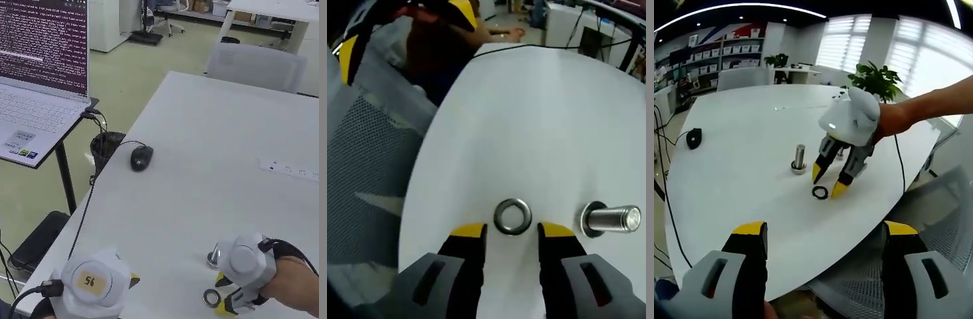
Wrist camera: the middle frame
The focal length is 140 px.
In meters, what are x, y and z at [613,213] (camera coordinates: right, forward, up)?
(0.084, 0.061, -0.037)

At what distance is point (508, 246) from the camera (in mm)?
113

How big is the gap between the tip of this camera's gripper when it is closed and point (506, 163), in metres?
0.064

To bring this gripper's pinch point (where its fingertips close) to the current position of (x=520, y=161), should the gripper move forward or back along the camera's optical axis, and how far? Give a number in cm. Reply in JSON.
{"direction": "forward", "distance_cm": 1.9}

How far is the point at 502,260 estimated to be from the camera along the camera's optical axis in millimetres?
109

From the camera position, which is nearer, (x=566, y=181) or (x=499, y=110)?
(x=566, y=181)

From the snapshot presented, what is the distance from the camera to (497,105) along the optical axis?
6.92 inches

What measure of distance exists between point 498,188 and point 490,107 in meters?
0.105

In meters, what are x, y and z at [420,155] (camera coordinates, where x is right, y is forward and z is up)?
(-0.087, 0.170, 0.006)

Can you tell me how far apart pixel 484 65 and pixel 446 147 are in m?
0.176

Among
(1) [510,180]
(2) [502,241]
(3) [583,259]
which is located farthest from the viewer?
(1) [510,180]

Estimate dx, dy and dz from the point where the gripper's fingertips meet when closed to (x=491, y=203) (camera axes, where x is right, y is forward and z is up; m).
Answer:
(-0.018, 0.010, 0.022)

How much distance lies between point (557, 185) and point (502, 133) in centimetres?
8.2

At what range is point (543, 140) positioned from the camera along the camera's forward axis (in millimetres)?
146

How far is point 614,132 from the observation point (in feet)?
0.429

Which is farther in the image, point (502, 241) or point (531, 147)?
point (531, 147)

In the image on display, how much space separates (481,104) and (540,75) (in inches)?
4.38

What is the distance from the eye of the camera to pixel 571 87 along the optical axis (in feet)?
0.559

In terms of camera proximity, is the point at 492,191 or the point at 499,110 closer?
the point at 492,191

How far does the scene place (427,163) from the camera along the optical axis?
16.3 centimetres

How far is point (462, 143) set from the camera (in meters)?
0.163

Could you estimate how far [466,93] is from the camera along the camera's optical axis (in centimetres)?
19.7

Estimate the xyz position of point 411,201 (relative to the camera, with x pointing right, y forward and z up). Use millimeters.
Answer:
(-92, 149, -50)

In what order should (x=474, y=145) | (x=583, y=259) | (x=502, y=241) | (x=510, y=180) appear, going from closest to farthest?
(x=583, y=259) → (x=502, y=241) → (x=510, y=180) → (x=474, y=145)

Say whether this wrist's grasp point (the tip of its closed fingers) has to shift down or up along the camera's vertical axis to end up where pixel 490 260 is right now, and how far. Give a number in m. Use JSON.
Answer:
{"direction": "down", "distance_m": 0.034}

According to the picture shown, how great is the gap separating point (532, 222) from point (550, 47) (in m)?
0.319
